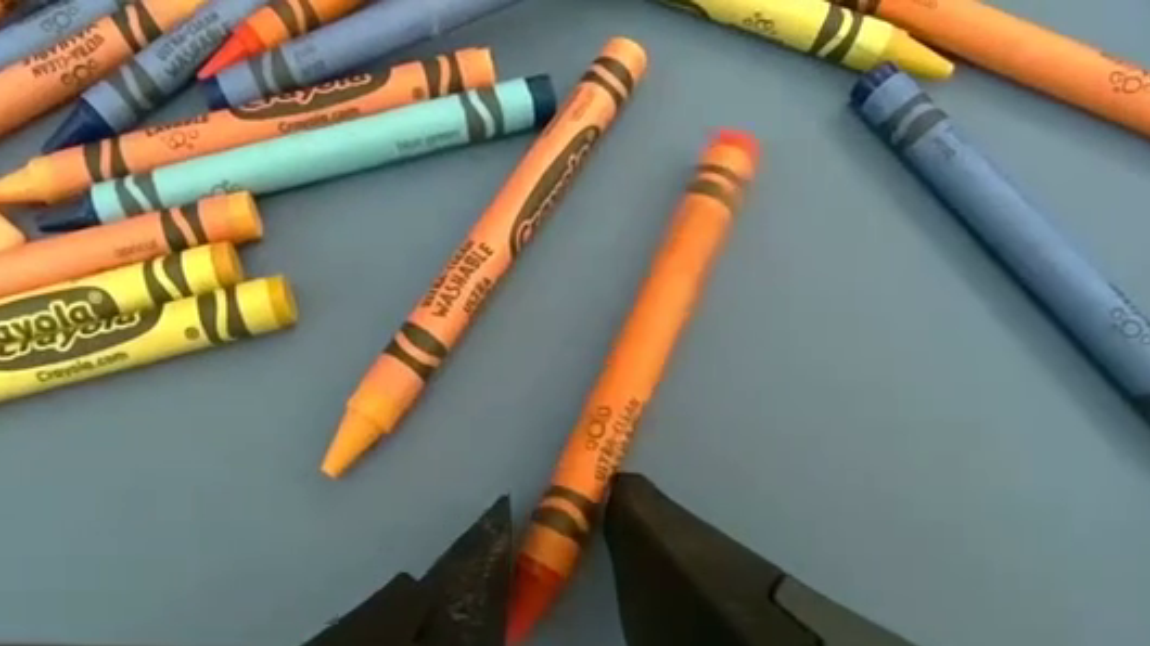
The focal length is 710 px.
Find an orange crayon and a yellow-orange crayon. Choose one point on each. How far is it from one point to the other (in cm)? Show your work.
Orange crayon: pixel (382, 399), depth: about 10.9 cm
Yellow-orange crayon: pixel (599, 441), depth: about 10.7 cm
Offset across the image: about 3.4 cm
Depth offset = 10.9 - 10.7 = 0.2 cm
Straight-line distance = sqrt(offset across the image^2 + depth offset^2) = sqrt(3.4^2 + 0.2^2) = 3.4 cm
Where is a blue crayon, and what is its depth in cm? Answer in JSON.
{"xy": [1088, 304], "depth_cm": 11.3}
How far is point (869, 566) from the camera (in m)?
0.107
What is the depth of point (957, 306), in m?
0.119
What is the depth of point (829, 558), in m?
0.108
